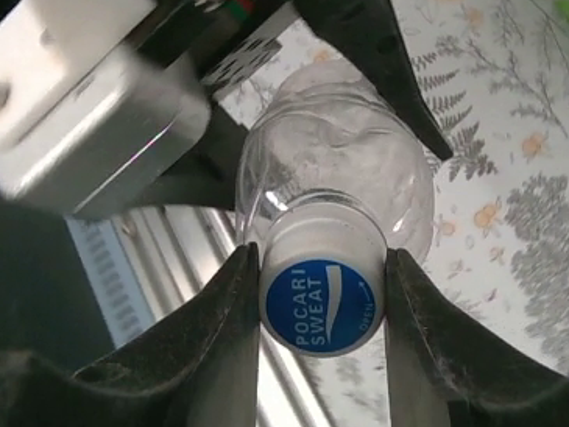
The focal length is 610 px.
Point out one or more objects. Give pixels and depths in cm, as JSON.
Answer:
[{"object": "cap", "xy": [320, 307], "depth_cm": 10.3}]

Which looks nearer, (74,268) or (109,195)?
(109,195)

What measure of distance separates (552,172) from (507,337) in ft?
0.375

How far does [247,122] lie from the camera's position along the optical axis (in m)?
0.504

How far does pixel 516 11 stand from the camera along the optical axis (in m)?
0.430

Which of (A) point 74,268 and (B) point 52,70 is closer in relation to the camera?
(B) point 52,70

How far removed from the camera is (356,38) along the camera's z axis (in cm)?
18.3

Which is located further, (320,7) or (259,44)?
(259,44)

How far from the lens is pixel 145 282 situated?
1.688 ft

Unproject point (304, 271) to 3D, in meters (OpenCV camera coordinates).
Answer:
(0.004, 0.012, 0.127)

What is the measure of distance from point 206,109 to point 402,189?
0.073 metres

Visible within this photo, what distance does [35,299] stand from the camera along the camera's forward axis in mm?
558

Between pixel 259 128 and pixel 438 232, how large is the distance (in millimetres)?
259

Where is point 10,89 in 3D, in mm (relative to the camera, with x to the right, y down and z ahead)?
(-56, -25, 128)

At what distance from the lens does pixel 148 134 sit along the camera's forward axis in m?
0.128

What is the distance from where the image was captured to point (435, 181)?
43.1cm

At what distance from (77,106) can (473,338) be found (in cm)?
8.5

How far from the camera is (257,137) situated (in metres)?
0.193
